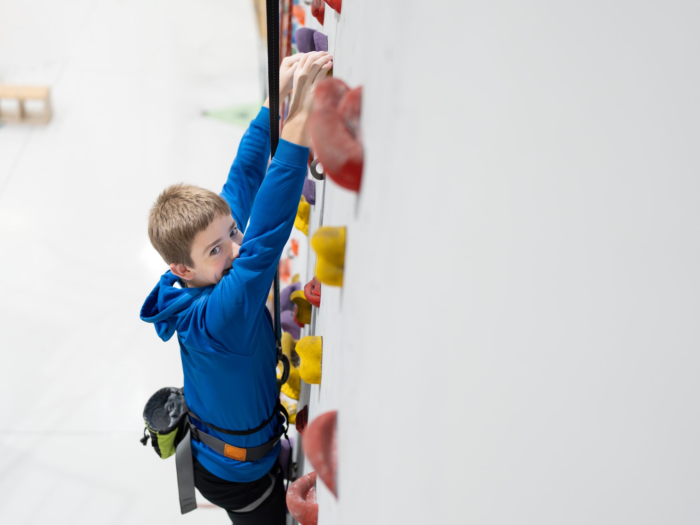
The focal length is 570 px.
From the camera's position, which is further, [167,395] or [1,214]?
[1,214]

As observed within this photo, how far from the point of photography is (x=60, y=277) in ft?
8.25

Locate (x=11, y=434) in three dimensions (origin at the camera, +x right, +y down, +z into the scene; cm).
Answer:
(-113, 57, 192)

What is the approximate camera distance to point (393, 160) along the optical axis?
0.38 metres

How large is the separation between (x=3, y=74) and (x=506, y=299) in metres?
4.18

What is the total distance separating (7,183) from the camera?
2.92m

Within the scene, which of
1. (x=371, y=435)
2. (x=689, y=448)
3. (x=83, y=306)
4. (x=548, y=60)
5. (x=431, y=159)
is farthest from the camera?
(x=83, y=306)

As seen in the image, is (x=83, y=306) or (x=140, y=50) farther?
(x=140, y=50)

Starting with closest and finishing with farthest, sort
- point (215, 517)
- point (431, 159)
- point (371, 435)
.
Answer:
point (431, 159) < point (371, 435) < point (215, 517)

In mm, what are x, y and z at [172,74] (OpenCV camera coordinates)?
(-1171, -1235, 3781)

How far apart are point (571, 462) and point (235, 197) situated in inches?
39.1

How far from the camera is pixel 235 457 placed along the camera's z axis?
3.70 feet

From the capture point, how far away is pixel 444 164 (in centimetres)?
32

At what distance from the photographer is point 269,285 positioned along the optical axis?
0.86m

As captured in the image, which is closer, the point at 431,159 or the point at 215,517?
the point at 431,159

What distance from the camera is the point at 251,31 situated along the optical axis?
4.27 metres

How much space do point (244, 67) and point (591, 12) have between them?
13.0ft

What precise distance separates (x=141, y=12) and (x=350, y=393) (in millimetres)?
4615

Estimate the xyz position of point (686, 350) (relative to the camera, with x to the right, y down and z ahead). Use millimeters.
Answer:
(130, 34, 218)

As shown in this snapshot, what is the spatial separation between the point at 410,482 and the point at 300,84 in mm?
572

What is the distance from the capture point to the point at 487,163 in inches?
11.4

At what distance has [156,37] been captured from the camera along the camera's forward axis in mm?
4082

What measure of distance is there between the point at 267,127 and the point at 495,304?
0.93m
